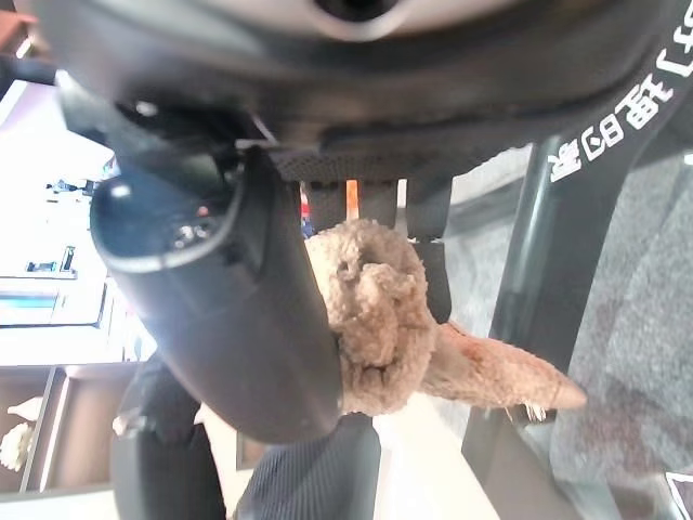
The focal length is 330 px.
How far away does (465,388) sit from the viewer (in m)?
0.13

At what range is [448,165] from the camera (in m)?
0.08

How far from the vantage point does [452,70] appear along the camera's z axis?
4.5 centimetres

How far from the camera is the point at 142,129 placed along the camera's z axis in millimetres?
52

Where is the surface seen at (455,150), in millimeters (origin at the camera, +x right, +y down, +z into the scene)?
(20, -22, 60)

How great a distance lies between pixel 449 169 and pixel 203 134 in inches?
2.15

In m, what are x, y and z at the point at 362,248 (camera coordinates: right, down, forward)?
(0.004, -0.006, 0.082)

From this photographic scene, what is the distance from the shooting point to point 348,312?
0.248ft

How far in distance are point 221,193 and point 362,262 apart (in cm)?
3.8

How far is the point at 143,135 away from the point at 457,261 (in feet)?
2.90

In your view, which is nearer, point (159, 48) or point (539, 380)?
point (159, 48)

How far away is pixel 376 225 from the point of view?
0.291 feet

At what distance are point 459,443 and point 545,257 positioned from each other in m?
0.21

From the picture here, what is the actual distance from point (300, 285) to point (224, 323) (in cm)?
1.7

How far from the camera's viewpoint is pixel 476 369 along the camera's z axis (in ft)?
0.42

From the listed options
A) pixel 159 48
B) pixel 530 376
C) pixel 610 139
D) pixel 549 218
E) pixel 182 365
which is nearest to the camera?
pixel 159 48

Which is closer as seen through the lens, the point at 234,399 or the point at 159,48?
the point at 159,48

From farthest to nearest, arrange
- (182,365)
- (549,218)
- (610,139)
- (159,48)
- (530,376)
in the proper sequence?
(549,218) → (610,139) → (530,376) → (182,365) → (159,48)

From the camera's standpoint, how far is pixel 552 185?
0.28 m

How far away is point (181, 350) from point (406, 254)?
5.7 cm

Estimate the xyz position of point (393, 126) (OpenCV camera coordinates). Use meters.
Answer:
(0.008, -0.024, 0.053)

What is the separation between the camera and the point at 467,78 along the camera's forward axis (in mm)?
46

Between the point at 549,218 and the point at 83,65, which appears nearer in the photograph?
the point at 83,65
